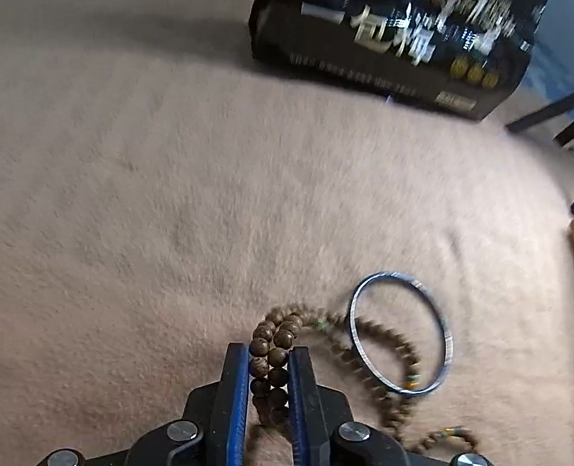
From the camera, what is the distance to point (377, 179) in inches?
9.85

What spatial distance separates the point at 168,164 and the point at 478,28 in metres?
0.266

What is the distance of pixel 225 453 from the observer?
6.8 cm

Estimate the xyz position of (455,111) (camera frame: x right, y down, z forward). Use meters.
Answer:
(0.156, -0.115, 0.323)

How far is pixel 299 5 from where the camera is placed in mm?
227

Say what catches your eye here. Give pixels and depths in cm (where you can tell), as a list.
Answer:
- long brown wooden bead string (274, 365)
- black printed box (396, 9): 24.0 cm
- metal bangle (402, 334)

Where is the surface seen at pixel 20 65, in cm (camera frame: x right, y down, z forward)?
(-18.5, -12.4, 20.7)

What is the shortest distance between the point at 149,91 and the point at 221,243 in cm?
11.7

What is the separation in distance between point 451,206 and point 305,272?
13.4cm

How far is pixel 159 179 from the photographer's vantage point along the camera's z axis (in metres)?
0.198

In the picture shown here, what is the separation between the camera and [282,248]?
0.660 ft

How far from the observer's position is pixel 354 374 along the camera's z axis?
179 millimetres

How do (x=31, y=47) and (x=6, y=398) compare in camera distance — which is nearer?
(x=6, y=398)

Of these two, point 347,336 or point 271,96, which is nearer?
point 347,336

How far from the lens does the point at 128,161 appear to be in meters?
0.198

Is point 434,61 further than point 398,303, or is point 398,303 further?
point 434,61

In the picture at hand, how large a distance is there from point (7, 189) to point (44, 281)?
6.0 cm

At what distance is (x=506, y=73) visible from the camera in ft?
0.948
